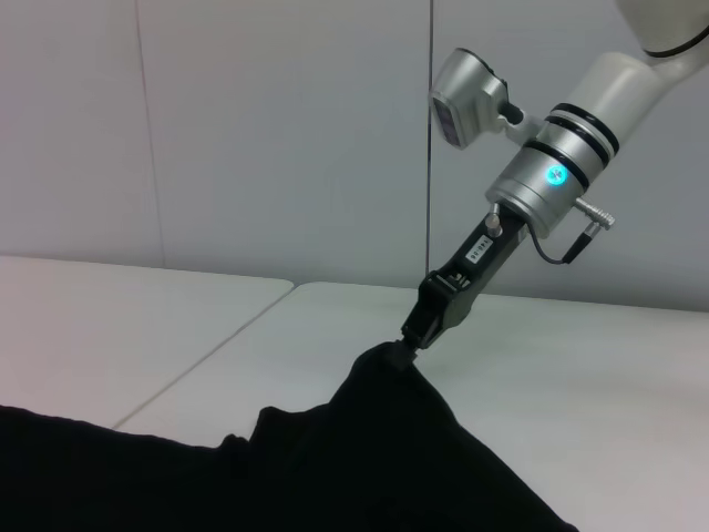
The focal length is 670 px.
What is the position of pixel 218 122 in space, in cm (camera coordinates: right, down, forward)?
(-16.5, -19.0, 87.1)

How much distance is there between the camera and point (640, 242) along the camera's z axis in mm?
775

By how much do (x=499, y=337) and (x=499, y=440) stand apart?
204mm

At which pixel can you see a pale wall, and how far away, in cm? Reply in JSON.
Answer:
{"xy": [222, 133], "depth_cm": 87.5}

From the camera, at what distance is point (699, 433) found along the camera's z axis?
1.654ft

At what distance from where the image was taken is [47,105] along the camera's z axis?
0.927 metres

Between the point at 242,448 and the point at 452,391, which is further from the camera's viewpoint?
the point at 452,391

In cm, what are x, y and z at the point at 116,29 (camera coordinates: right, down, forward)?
(-29.4, -30.7, 86.9)

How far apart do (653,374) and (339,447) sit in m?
0.318

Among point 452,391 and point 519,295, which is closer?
point 452,391

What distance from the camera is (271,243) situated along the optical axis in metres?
0.904

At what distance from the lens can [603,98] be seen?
1.574ft

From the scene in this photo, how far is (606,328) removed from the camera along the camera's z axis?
70.7 centimetres

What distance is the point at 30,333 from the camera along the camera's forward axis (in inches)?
28.35

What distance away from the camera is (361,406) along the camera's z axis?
47.5 centimetres

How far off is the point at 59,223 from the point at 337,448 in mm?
696

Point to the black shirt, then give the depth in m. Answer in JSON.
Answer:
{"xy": [377, 443], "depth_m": 0.445}

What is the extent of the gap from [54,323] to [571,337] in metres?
0.551

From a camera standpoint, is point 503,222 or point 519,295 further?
point 519,295
